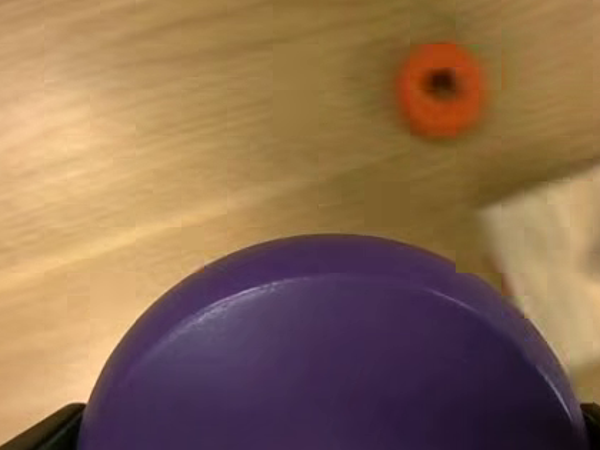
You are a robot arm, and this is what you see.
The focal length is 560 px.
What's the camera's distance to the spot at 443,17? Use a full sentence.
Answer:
The image puts the spot at 443,17 at a depth of 10.8 in.
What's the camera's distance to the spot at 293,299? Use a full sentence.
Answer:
The image puts the spot at 293,299 at a depth of 2.8 in.
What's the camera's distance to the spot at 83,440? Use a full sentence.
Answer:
The image puts the spot at 83,440 at a depth of 3.0 in.
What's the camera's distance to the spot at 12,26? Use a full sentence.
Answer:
The image puts the spot at 12,26 at a depth of 10.5 in.
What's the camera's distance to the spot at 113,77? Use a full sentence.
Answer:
The image puts the spot at 113,77 at a depth of 10.5 in.
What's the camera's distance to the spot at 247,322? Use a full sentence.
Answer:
The image puts the spot at 247,322 at a depth of 2.8 in.
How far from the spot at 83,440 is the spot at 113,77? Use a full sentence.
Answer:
As the crow flies, the spot at 113,77 to the spot at 83,440 is 8.8 in.
